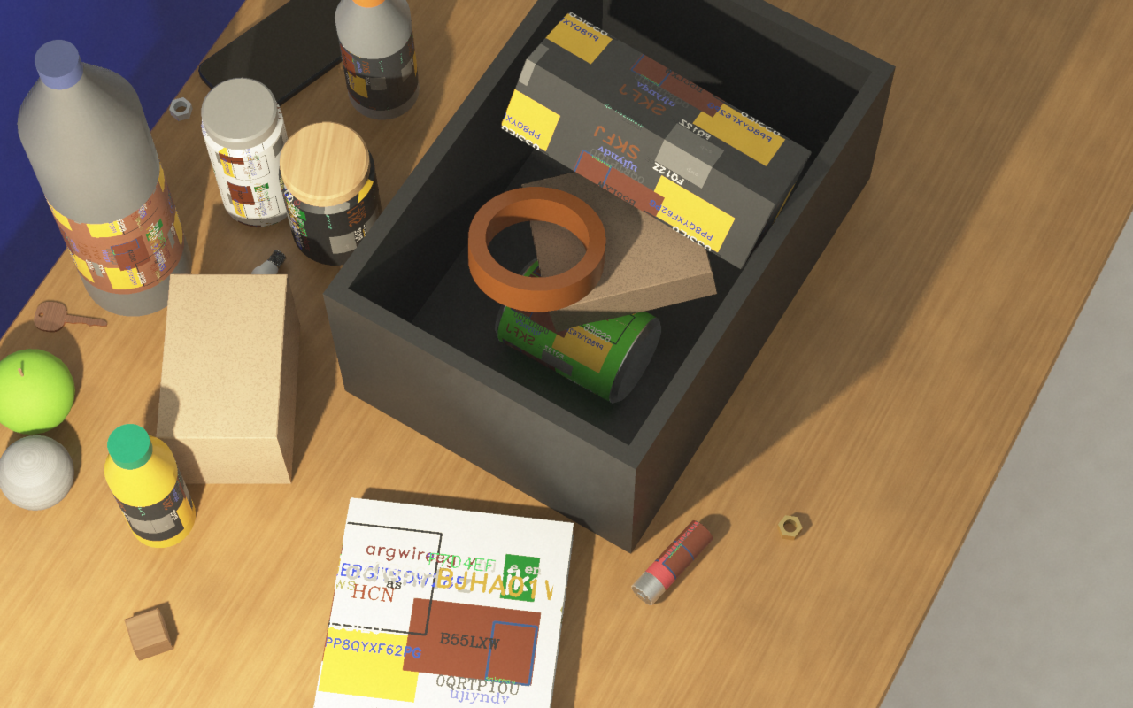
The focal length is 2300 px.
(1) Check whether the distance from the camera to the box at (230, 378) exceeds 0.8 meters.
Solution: Yes
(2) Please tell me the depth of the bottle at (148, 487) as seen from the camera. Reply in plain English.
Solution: 1.65 meters or so.
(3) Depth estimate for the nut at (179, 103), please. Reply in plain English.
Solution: About 1.90 meters from the camera.
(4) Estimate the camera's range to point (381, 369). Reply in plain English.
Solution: Its depth is about 1.71 meters.
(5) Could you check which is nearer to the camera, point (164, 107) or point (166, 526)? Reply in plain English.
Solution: Point (166, 526) is nearer the lens.
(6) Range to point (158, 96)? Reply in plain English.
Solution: About 2.39 meters from the camera.
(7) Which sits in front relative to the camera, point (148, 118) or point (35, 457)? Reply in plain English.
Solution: Point (35, 457), I think.
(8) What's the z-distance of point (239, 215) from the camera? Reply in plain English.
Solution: Maybe 1.84 meters.
